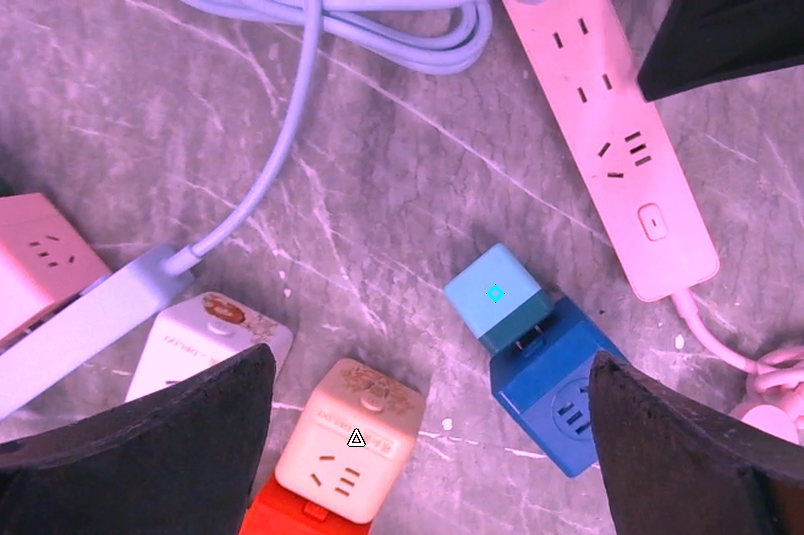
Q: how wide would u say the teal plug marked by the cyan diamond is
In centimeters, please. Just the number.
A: 4.0
